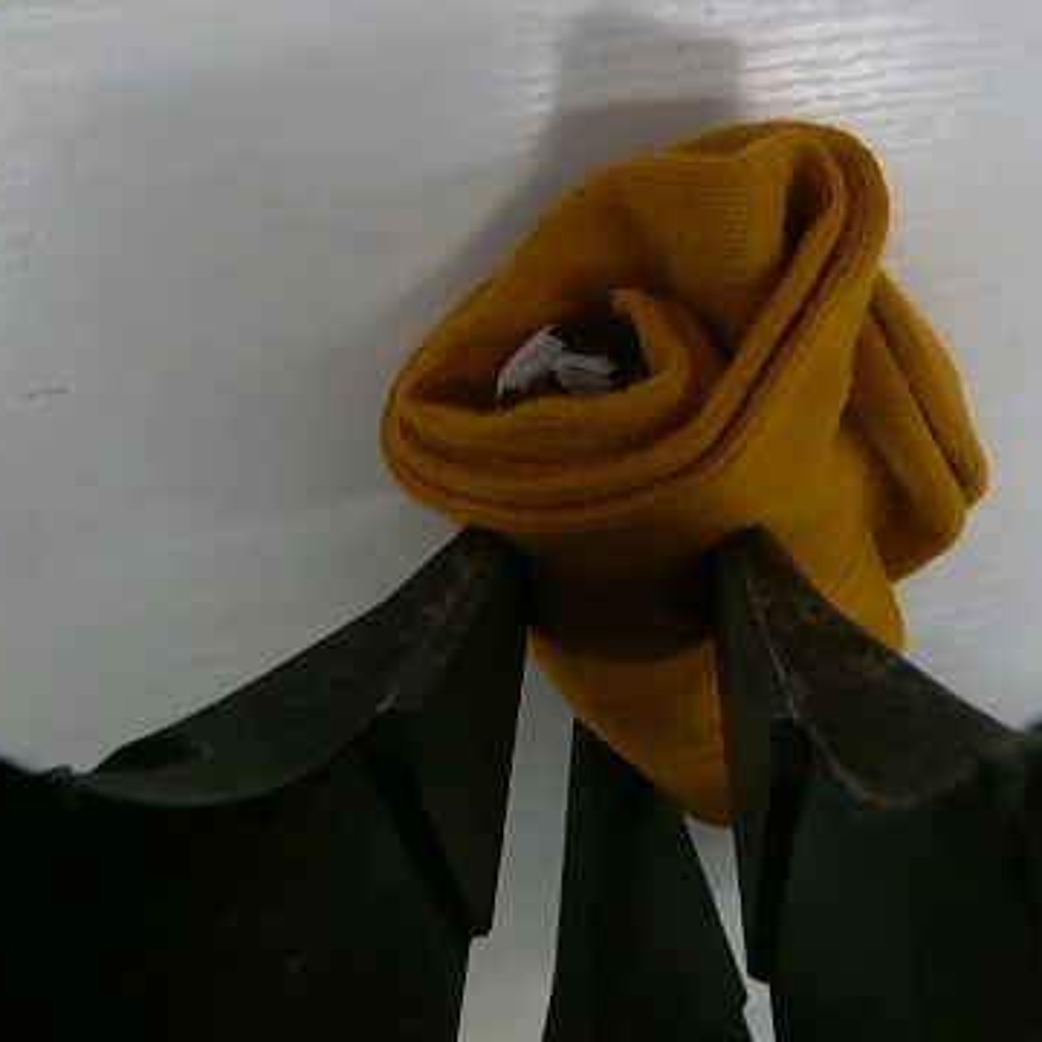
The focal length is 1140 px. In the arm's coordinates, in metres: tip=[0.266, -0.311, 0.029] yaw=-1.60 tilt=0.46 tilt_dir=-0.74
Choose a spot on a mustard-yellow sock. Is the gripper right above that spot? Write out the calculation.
Mustard-yellow sock: at (800, 409)
Spot straight below the gripper: (618, 533)
Offset right in the image ≈ 0.020 m
Offset up in the image ≈ 0.020 m
Image right, in the arm's axes = (cos(yaw), sin(yaw)) = (cos(-1.60), sin(-1.60)) = (-0.029, -1.000)
Image up, in the arm's axes = (-sin(yaw), cos(yaw)) = (1.000, -0.029)
Move = offset right * image right + offset up * image up = 0.020 * (-0.029, -1.000) + 0.020 * (1.000, -0.029) = (0.019, -0.021) m
New position = tip + move = (0.266, -0.311) + (0.019, -0.021) = (0.285, -0.332) m
Length of the move = sqrt(0.019^2 + (-0.021)^2) = 0.028 m
Lined up (within 0.02 m)? 0.028 >= 0.02, so no
